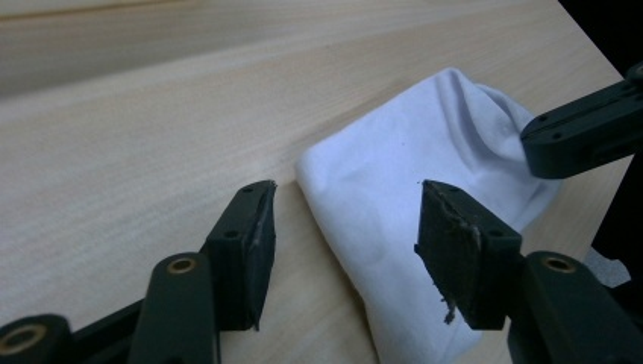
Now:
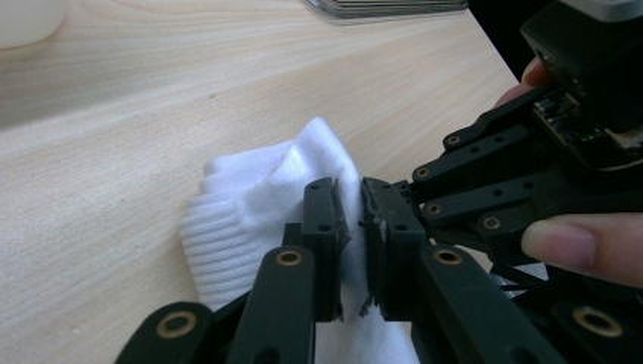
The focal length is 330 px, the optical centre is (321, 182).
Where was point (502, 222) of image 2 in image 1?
moved
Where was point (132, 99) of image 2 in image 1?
[268, 43]
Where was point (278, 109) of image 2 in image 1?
[382, 63]
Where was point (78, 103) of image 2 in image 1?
[229, 43]
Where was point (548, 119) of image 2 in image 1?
moved
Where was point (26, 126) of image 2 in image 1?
[196, 57]
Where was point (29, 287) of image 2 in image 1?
[209, 179]
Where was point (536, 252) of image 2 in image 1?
moved
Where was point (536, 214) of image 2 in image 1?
moved
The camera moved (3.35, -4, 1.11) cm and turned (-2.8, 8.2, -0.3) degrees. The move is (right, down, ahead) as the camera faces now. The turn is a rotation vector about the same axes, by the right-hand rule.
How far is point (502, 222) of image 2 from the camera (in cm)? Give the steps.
Same point in image 1: it moved, so can't triangulate
Depth ≈ 11.3 cm
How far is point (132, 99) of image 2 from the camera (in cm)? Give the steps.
Same point in image 1: (268, 43)
Lens distortion: small
Corrected for the turn = (268, 43) rotated by (2.8, -8.2, 0.3) degrees = (217, 18)
Disparity in x = 217 − 132 = 85 px
Pixels from centre = 217 − 321 = -104 px
Depth = (focal length × move right − pixels from centre × move ahead) / disparity = (330 × 3.35 − (-104) × 1.11) / 85 = (1105.5 − (-115.44)) / 85 = 1220.94 / 85 = 14.4 cm
